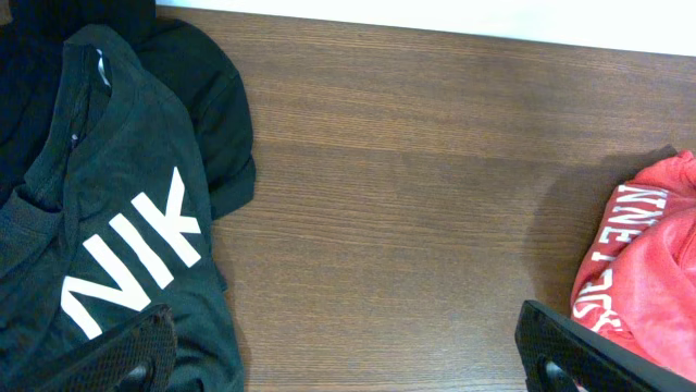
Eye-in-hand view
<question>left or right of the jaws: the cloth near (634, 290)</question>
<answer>I'd say right.</answer>
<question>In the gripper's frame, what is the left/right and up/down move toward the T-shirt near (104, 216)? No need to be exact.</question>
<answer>You'd move 23 cm left and 9 cm down.</answer>
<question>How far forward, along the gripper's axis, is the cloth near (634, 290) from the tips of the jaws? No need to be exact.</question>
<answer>The cloth near (634, 290) is 18 cm ahead.</answer>
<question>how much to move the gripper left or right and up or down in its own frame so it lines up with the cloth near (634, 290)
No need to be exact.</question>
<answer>It's 26 cm right and 15 cm down in the gripper's frame.</answer>
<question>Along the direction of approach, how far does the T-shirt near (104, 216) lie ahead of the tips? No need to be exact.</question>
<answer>22 cm in the pointing direction.</answer>
